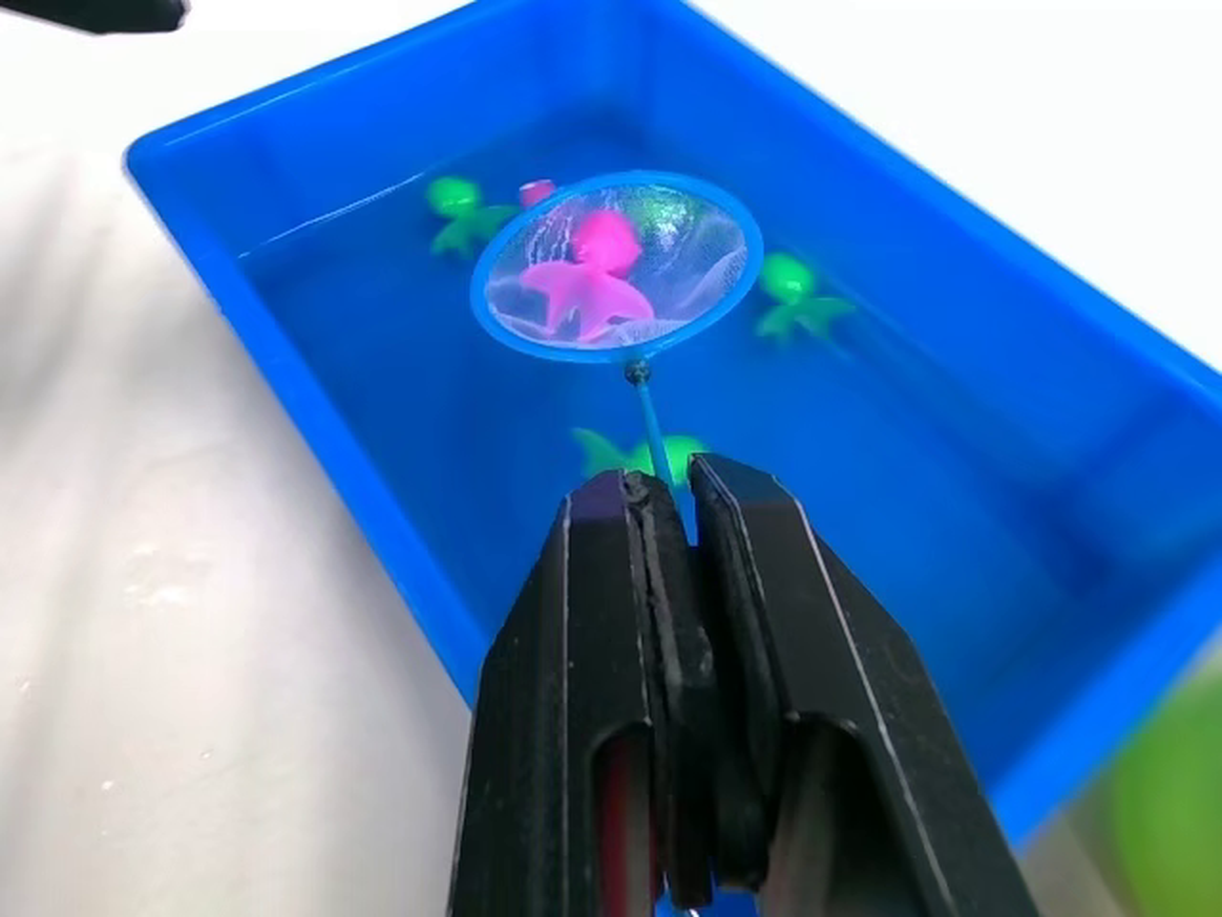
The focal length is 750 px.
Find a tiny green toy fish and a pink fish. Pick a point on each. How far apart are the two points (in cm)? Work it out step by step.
Tiny green toy fish: at (451, 195), depth ≈ 27.0 cm
Pink fish: at (587, 287), depth ≈ 19.3 cm
Offset across the image ≈ 7.2 cm
Depth offset = 27.0 - 19.3 = 7.7 cm
Distance = √(offset across the image² + depth offset²) = √(7.2² + 7.7²) = 10.5 cm
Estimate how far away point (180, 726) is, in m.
0.193
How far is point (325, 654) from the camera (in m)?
0.201
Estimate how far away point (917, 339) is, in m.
0.223
